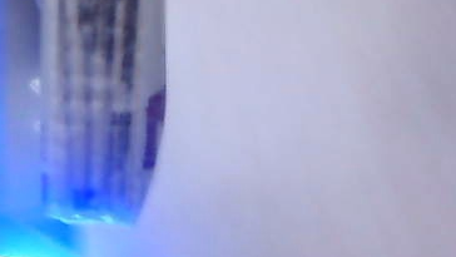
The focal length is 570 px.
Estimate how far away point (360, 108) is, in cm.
33.2
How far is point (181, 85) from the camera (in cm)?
36.9
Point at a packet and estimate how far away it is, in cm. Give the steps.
Pixel: (102, 72)
Edges: (43, 64), (165, 64)
Size in the image = 165 - 43 = 122 px
Physical size ≈ 2.9 cm
Distance = focal length · physical size / size in the image = 570 · 2.9 / 122 = 13.5 cm
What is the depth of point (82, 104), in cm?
13.3
